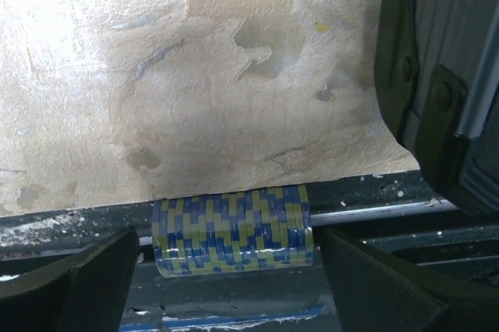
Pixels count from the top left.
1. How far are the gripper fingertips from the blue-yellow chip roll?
roughly 0.009 meters
